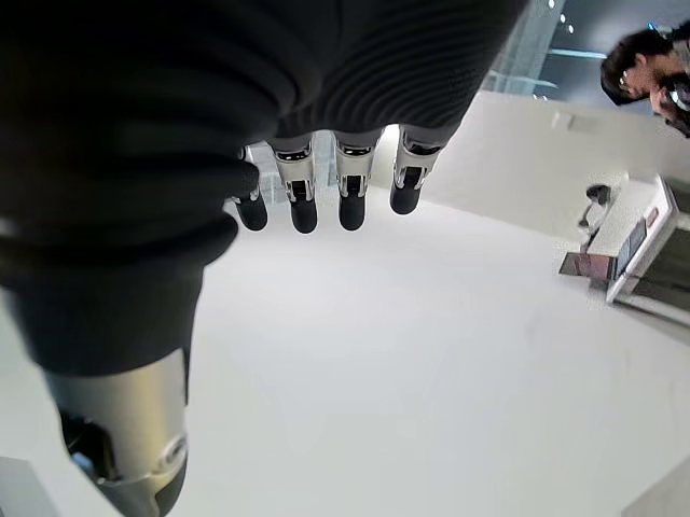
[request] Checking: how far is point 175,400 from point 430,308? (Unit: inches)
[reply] About 47.4 in.
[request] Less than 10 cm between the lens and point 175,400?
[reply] yes
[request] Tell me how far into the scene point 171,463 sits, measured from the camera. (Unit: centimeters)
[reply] 7.2 cm or so.
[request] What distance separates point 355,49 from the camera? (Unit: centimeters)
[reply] 6.3 cm, roughly.
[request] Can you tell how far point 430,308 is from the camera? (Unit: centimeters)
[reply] Maybe 120.2 cm.
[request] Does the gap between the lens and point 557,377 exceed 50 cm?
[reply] yes
